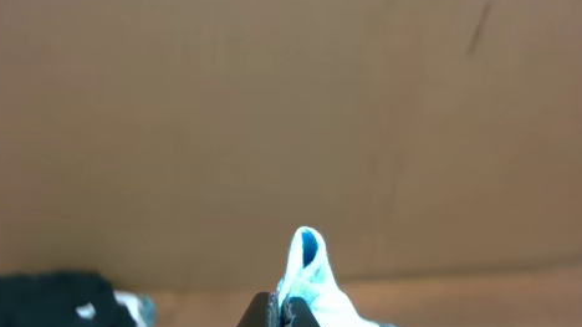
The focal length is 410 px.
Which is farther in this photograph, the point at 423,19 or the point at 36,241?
the point at 36,241

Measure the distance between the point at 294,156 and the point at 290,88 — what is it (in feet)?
0.411

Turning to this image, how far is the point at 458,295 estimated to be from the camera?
915 mm

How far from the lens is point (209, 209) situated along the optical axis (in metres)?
0.713

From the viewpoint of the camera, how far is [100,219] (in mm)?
680

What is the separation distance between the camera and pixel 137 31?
504 millimetres

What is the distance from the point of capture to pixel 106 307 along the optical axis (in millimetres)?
660

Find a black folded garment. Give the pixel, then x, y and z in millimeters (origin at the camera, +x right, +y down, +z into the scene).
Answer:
[37,325], at (-374, 239, 578)

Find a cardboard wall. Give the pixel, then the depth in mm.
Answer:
(255, 95), 594 mm

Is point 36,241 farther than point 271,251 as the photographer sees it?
No

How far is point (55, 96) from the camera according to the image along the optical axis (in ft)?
1.754

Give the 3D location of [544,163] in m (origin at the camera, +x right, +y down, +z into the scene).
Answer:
(0.503, 0.000, 0.810)

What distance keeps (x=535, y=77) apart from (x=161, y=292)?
80.7cm

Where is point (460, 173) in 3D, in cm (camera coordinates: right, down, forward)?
(32.5, 1.9, 78.2)

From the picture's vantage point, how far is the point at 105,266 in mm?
752

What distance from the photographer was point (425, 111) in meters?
0.678

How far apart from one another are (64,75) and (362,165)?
0.484m

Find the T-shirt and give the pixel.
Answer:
(311, 271)

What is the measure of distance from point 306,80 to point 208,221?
317mm

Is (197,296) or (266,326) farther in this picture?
(197,296)
